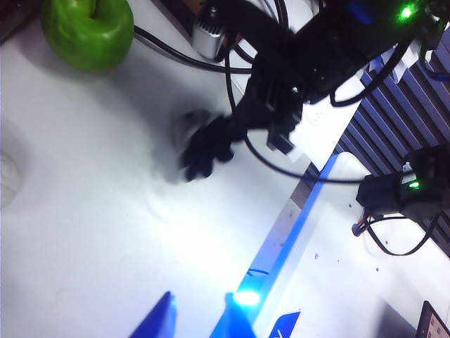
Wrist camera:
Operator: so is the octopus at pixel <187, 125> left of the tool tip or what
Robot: Yes.
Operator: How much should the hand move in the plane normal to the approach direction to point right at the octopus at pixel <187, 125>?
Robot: Move the gripper 4.6 centimeters to the left and 5.9 centimeters down.
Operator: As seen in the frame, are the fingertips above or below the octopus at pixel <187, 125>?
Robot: The fingertips appear below the octopus at pixel <187, 125> in the frame.
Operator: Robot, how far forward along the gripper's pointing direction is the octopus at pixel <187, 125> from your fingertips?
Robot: 29.4 centimeters along the approach axis.
